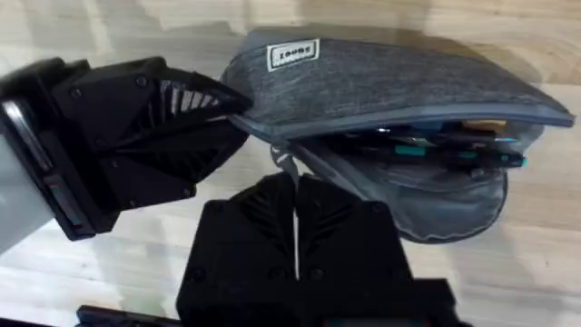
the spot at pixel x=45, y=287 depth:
49 centimetres
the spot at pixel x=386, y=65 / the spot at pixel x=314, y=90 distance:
5 centimetres
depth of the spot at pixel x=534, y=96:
19 centimetres
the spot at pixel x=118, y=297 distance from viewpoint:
47 centimetres
